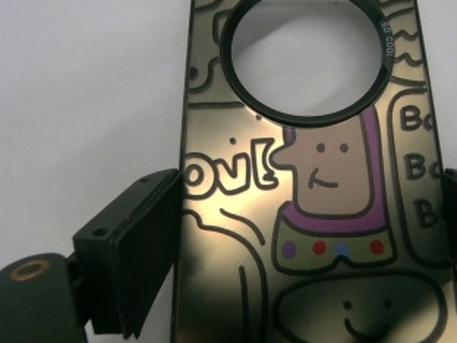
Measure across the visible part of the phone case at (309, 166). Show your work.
True size: about 7.1 cm
Edge pixels: (182, 166), (441, 166)
Apparent size = 441 - 182 = 259 px
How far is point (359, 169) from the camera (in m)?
0.085
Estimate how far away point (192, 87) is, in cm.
9.2
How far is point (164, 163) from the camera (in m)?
0.110
